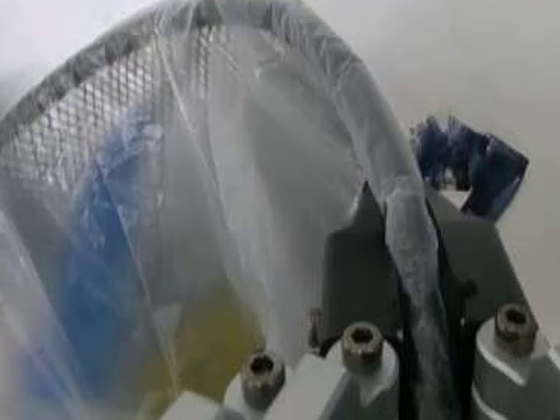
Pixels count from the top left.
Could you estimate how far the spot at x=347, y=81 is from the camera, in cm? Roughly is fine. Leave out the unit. 13
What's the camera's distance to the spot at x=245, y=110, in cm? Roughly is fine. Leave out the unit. 17
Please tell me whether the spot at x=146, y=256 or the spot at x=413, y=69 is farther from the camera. spot at x=413, y=69
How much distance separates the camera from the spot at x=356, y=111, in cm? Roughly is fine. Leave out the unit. 12
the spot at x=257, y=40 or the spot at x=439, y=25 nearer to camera spot at x=257, y=40
